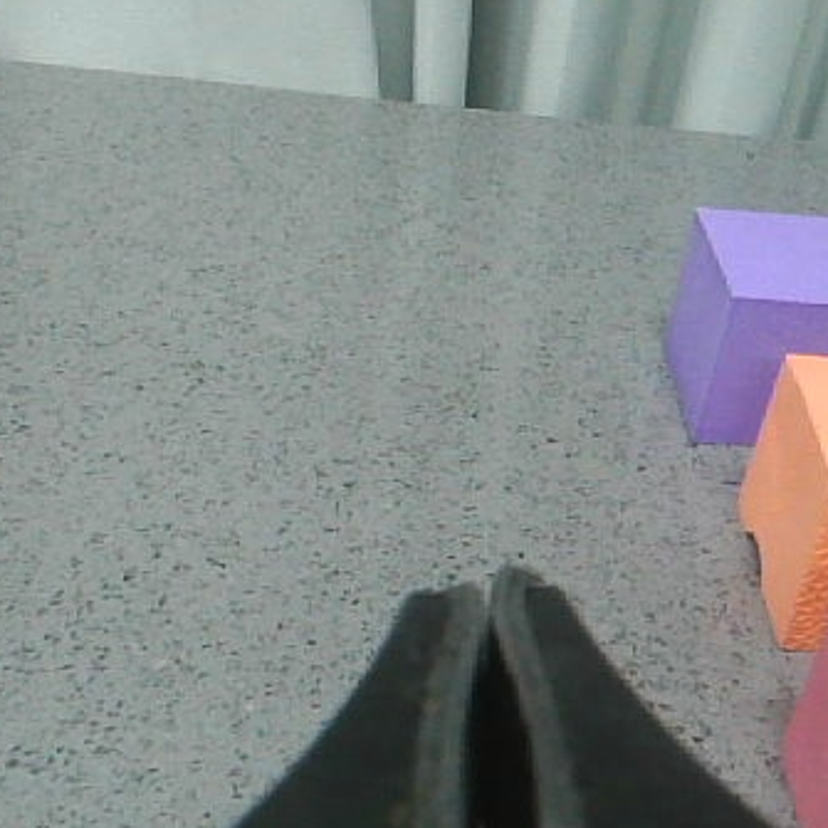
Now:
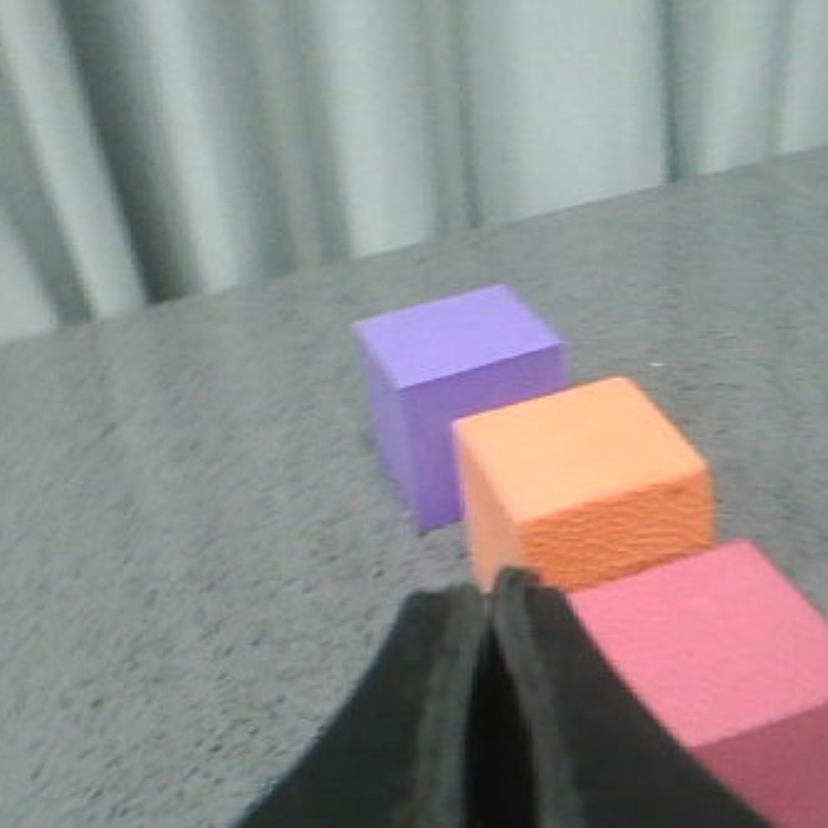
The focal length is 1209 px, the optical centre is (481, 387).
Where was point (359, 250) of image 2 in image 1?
[686, 123]
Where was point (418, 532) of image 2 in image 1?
[689, 441]
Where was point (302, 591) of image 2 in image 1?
[561, 456]
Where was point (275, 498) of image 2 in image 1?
[554, 350]
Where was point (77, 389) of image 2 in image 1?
[385, 166]
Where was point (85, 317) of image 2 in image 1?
[406, 96]
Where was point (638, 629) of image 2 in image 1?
out of view
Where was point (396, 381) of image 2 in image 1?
[731, 288]
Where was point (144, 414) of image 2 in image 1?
[444, 215]
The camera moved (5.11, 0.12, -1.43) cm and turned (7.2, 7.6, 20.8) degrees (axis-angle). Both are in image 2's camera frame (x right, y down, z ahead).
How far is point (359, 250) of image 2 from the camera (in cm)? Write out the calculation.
Match in image 1: (686, 123)
Lens distortion: small
Corrected for the turn = (686, 123) rotated by (-7.2, -7.6, -20.8) degrees = (448, 252)
Parallax in x = 448 - 359 = 89 px
Pixels from centre = 448 - 481 = -33 px
Depth = (focal length × move right - pixels from centre × move ahead) / parallax = (1209 × 5.11 - (-33) × (-1.43)) / 89 = (6177.99 - 47.19) / 89 = 6130.8 / 89 = 68.9 cm
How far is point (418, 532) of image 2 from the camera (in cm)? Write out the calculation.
Match in image 1: (689, 441)
Lens distortion: small
Corrected for the turn = (689, 441) rotated by (-7.2, -7.6, -20.8) degrees = (564, 541)
Parallax in x = 564 - 418 = 146 px
Pixels from centre = 564 - 481 = 83 px
Depth = (focal length × move right - pixels from centre × move ahead) / parallax = (1209 × 5.11 - 83 × (-1.43)) / 146 = (6177.99 - (-118.69)) / 146 = 6296.68 / 146 = 43.1 cm
